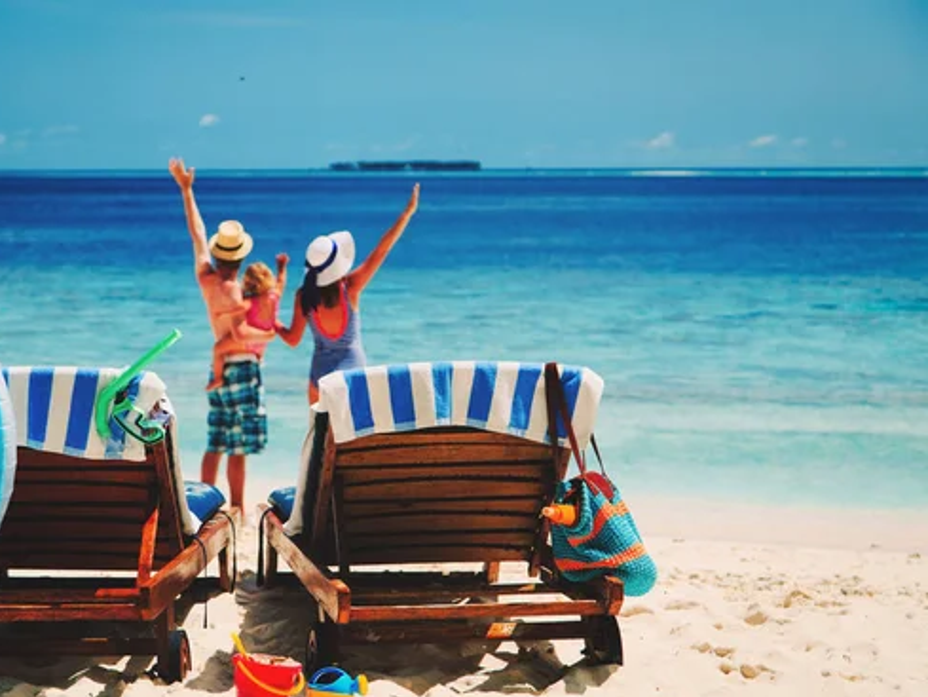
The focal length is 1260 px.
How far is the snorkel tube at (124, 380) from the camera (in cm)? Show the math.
Edge pixels: (175, 328), (97, 434)
Physical size ≈ 39.4 cm
Size in pixels = √((175 - 97)² + (434 - 328)²) = 132 px
Distance = focal length × physical size / size in pixels = 1260 × 39.4 / 132 = 376.1 cm
